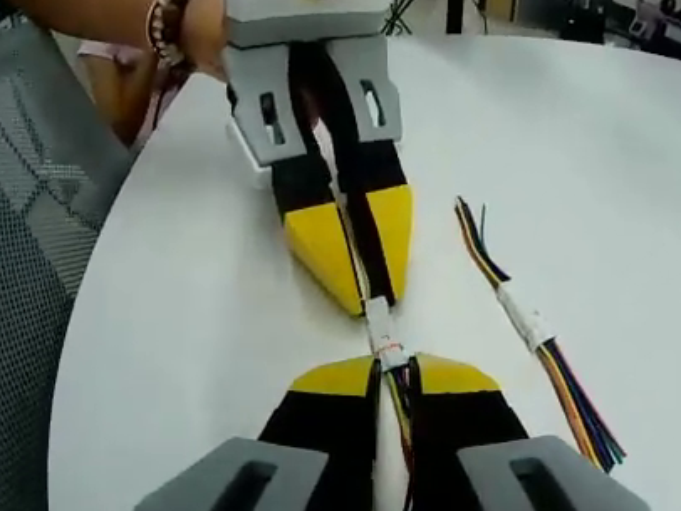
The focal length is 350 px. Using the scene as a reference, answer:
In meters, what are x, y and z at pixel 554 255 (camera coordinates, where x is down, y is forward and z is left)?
(0.003, 0.170, -0.116)

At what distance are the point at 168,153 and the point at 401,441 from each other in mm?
285

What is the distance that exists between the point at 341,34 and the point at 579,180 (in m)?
0.19

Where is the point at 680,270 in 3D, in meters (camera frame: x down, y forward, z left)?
(0.020, 0.144, -0.205)

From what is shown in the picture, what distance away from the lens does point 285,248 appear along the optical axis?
19.3cm

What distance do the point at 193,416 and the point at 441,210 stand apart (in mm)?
172

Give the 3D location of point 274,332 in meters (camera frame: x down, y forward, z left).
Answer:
(0.036, 0.159, 0.031)

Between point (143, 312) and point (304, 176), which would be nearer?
point (304, 176)

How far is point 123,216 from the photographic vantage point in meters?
0.23

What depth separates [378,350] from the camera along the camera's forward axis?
142 millimetres

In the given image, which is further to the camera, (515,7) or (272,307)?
(515,7)

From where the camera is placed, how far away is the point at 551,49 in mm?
448

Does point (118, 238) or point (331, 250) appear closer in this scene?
point (331, 250)

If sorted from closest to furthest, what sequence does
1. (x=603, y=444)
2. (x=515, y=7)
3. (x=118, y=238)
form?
(x=603, y=444) → (x=118, y=238) → (x=515, y=7)

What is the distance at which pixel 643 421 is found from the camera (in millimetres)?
100

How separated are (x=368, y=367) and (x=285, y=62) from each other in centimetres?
13.4

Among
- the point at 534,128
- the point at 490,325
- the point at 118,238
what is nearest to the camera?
the point at 490,325

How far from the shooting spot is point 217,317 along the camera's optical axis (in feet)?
0.55

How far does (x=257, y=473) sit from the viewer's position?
2.36 inches

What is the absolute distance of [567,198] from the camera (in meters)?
0.20

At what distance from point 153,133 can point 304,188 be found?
26.9cm

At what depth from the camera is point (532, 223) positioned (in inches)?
7.37

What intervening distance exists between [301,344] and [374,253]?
52mm
